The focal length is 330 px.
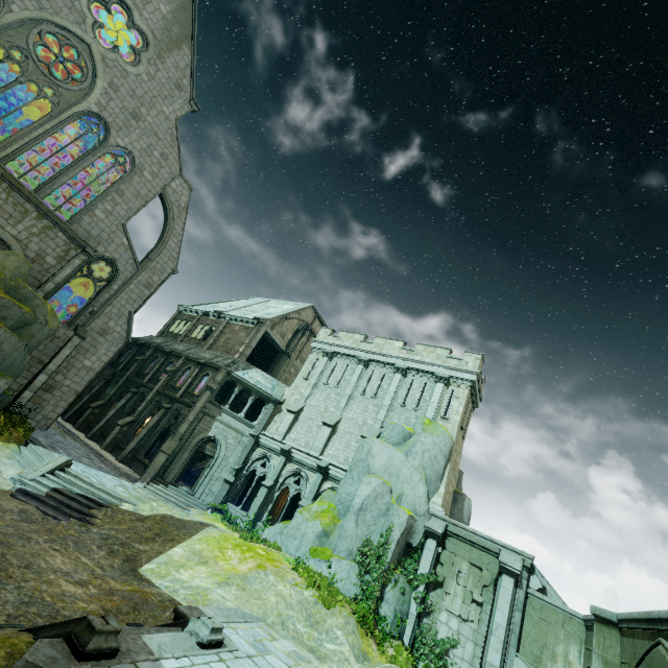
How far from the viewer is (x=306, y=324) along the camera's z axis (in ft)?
113

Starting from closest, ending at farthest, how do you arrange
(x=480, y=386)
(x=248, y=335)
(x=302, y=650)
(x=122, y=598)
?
(x=122, y=598) → (x=302, y=650) → (x=480, y=386) → (x=248, y=335)

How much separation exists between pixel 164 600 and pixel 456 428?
17.0 metres

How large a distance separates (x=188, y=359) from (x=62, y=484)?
15.2 meters

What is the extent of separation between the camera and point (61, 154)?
3328 centimetres

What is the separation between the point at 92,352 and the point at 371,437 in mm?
20073

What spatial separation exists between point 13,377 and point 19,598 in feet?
49.0

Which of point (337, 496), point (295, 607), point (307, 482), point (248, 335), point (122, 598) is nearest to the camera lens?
point (122, 598)

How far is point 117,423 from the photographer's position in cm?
2553

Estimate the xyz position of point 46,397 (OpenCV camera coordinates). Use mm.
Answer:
(-18591, 4083, 21594)

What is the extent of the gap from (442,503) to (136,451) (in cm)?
2090

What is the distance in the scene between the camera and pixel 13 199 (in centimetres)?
1889

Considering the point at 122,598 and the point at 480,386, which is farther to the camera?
the point at 480,386

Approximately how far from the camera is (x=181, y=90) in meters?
25.8

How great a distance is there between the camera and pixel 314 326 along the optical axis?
36625 millimetres

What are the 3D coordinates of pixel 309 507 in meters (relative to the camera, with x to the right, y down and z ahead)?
(-1.43, 10.11, 19.44)

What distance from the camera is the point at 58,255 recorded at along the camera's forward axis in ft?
68.7

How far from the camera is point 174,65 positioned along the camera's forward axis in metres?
25.2

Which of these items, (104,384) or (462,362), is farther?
(104,384)

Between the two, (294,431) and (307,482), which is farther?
(294,431)

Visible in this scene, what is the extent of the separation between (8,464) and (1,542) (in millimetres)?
7135

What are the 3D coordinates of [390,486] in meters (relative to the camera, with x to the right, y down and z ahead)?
(3.00, 8.08, 17.64)

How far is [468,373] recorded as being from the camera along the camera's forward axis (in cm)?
2270
